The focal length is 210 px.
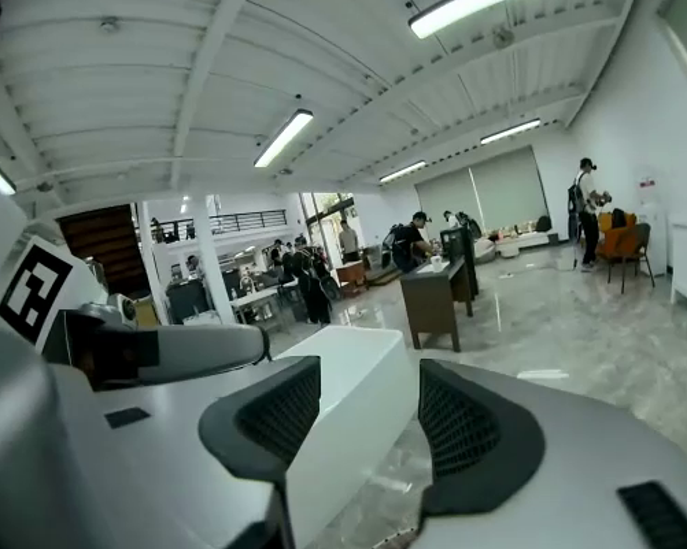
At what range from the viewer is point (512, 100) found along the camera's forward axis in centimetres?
202.2

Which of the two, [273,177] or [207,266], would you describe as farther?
[273,177]

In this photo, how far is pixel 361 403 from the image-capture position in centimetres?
88.3

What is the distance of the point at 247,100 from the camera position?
1663 millimetres

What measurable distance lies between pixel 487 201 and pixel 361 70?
3991 millimetres

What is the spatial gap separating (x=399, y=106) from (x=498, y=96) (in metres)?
1.629

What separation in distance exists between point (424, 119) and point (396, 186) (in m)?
1.984

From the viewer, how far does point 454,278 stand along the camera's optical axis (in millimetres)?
2256

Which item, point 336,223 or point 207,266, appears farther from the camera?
point 336,223

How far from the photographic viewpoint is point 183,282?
2.910 m

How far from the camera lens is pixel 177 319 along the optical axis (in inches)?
113.55

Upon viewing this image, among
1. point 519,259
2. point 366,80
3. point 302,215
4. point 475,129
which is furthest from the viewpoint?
point 302,215

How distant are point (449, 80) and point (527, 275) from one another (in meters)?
3.114

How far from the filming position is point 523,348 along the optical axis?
51.58 inches

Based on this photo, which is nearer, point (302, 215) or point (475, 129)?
point (475, 129)

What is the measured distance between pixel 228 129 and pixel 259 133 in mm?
426

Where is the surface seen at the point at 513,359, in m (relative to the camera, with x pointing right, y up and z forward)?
(1.291, -0.693, 1.261)

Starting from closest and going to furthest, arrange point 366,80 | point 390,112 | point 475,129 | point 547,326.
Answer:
1. point 547,326
2. point 366,80
3. point 390,112
4. point 475,129

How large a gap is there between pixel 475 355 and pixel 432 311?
53.0 centimetres

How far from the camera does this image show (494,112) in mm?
2366

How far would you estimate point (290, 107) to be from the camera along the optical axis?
6.423 ft

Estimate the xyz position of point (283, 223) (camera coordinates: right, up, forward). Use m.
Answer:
(-1.515, 1.244, 5.024)

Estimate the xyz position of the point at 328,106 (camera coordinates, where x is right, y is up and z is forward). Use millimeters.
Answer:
(-228, 2036, 2078)
